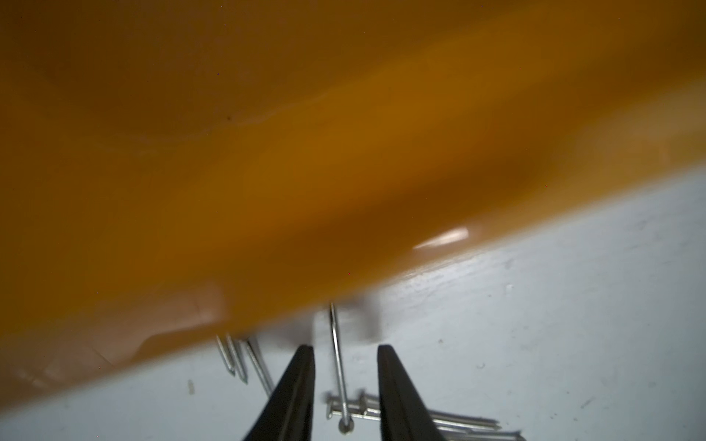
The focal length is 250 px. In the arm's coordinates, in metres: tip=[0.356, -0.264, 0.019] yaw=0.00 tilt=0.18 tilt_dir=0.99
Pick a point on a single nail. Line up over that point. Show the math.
Single nail: pixel (338, 366)
Spot straight below the gripper: (348, 343)
Error right in the image ≈ -0.005 m
Error up in the image ≈ -0.011 m
Image right, in the arm's axes = (cos(yaw), sin(yaw)) = (cos(0.00), sin(0.00)) = (1.000, 0.000)
Image up, in the arm's axes = (-sin(yaw), cos(yaw)) = (0.000, 1.000)
Move = error right · image right + error up · image up = -0.005 · (1.000, 0.000) + (-0.011) · (0.000, 1.000) = (-0.005, -0.011) m
New position = tip + move = (0.356, -0.264) + (-0.005, -0.011) = (0.351, -0.275) m
Length of the move = √((-0.005)² + (-0.011)²) = 0.012 m
Lined up to begin with (within 0.02 m)? 0.012 < 0.02, so yes
